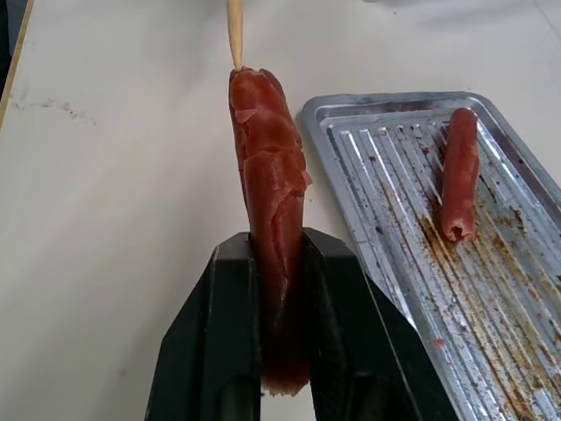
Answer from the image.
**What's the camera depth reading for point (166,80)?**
roughly 24.5 centimetres

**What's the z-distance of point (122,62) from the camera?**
roughly 24.7 centimetres

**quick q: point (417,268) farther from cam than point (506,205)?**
nope

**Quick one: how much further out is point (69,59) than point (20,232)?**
roughly 6.2 centimetres

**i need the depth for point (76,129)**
roughly 21.6 centimetres

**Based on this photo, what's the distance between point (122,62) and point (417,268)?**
roughly 20.9 centimetres

